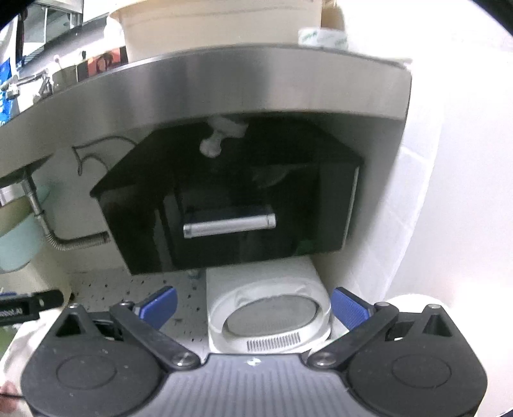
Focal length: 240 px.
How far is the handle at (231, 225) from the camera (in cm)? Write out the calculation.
Actual size ≈ 15.1 cm
Edges: (183, 231), (275, 220)
Apparent size = √((275 - 183)² + (231 - 220)²) = 93 px
Distance = focal length × actual size / apparent size = 240 × 15.1 / 93 = 39.0 cm
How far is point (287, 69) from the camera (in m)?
0.213
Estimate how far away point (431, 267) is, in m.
0.256
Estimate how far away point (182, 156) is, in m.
0.418
